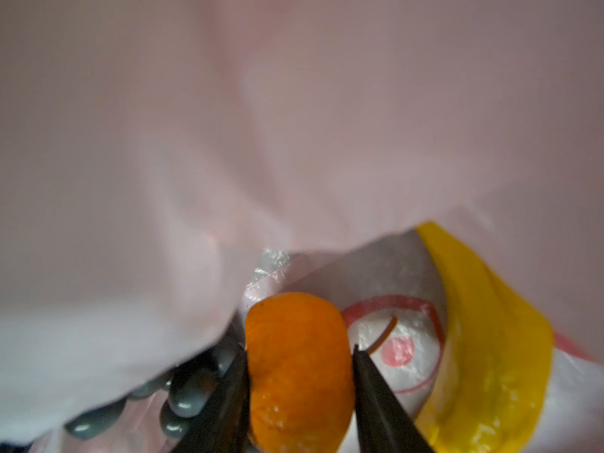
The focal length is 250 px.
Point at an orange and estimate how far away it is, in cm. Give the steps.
Location: (297, 342)
Edges: (249, 376), (352, 370)
Size in the image = sqrt((352 - 249)**2 + (376 - 370)**2) = 103 px
Real size ~ 3.4 cm
Depth = focal length * real size / size in the image = 250 * 3.4 / 103 = 8.3 cm
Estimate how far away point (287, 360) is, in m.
0.081
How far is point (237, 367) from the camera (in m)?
0.084
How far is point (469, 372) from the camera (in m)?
0.089
